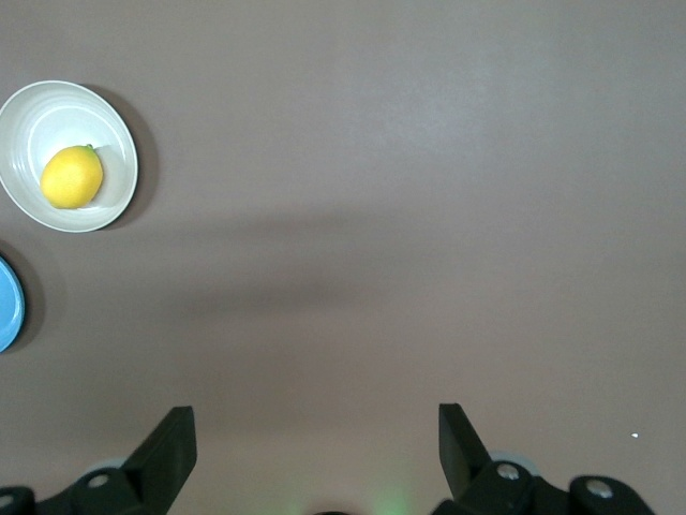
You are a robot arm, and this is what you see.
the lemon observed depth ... 0.53 metres
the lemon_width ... 0.08 metres
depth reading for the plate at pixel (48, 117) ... 0.56 metres
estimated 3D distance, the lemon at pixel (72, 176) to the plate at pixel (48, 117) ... 0.11 metres
